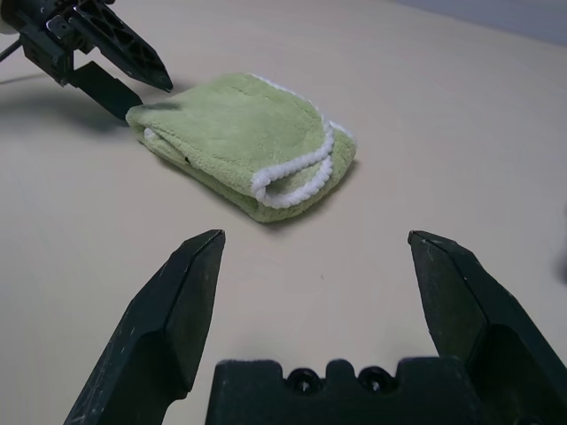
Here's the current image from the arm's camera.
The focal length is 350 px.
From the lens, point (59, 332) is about 17 centimetres away.
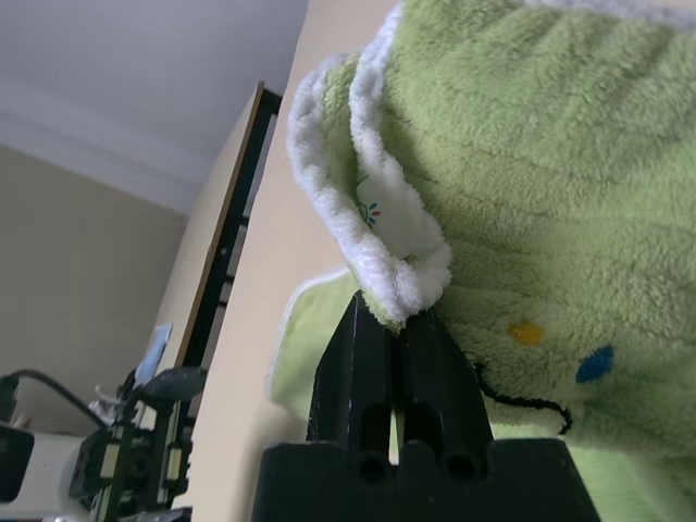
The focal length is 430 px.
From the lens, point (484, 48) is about 13 centimetres away.
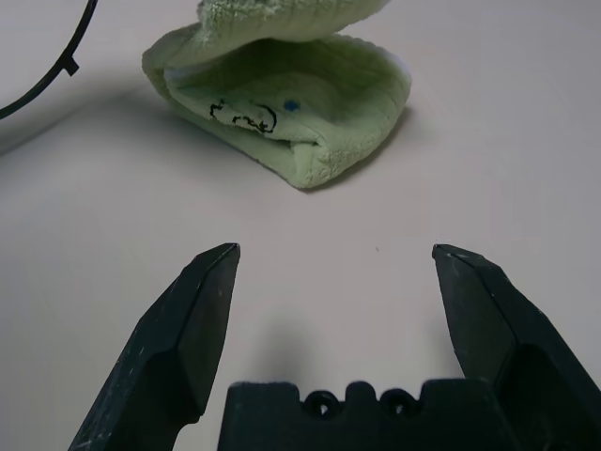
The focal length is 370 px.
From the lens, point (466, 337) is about 10 centimetres away.
